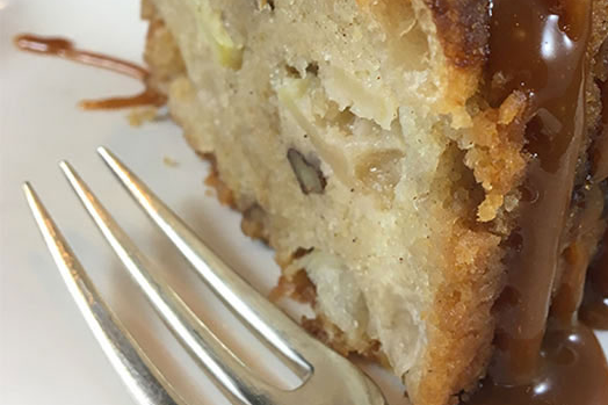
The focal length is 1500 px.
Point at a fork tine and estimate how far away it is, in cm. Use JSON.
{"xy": [123, 346], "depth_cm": 19.4}
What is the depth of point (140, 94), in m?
0.255
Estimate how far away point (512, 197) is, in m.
0.180
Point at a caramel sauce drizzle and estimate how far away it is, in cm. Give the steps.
Position in the image: (94, 63)
Edges: (16, 35), (163, 103)
Span in the image = sqrt((163 - 16)**2 + (103 - 35)**2) = 162 px
True span ~ 2.8 cm
Distance = focal length * true span / span in the image = 1500 * 2.8 / 162 = 25.9 cm
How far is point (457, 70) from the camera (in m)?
0.168
